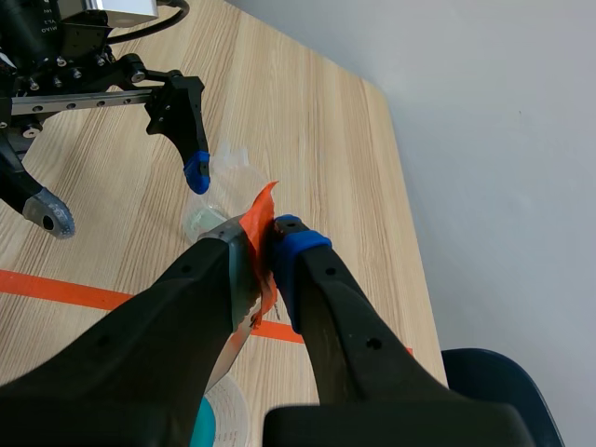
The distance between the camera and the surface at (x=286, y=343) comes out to 44.0 centimetres.
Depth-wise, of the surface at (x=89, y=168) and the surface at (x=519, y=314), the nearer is the surface at (x=89, y=168).
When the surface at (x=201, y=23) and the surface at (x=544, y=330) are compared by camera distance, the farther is the surface at (x=544, y=330).
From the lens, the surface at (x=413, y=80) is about 87.2 centimetres away.
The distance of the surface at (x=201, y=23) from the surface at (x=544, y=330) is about 116.3 centimetres.
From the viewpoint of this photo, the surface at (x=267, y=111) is 64.5 centimetres away.
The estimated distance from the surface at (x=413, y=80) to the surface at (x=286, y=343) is 71.0 centimetres.
